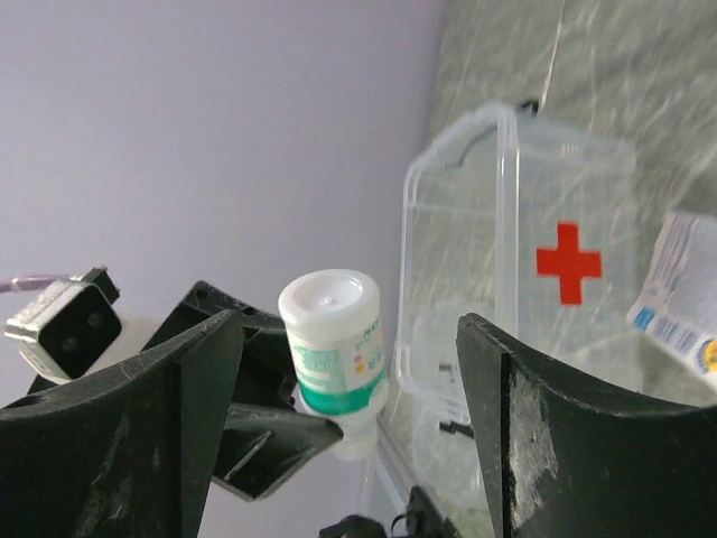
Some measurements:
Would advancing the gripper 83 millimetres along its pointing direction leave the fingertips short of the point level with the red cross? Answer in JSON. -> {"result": true}
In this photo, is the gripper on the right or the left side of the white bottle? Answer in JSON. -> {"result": "right"}
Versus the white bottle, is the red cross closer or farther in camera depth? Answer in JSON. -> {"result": "farther"}
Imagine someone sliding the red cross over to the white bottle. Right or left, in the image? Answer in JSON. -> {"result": "left"}
